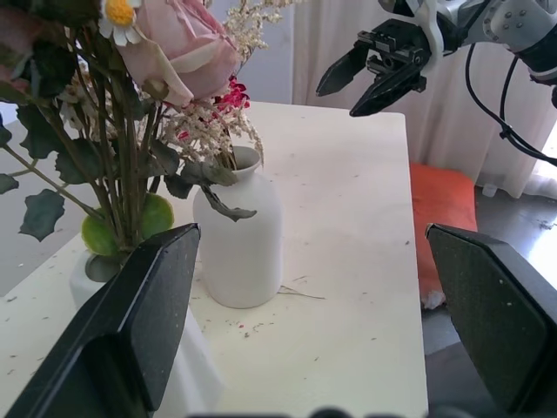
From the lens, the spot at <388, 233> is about 42 cm away.
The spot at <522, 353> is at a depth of 6 cm.
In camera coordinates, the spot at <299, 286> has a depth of 35 cm.
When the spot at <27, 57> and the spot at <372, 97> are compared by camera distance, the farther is the spot at <372, 97>.
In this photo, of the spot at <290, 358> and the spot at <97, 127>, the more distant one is the spot at <290, 358>.
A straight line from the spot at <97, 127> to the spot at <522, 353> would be 17 cm long.
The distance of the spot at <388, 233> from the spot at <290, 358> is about 20 cm.
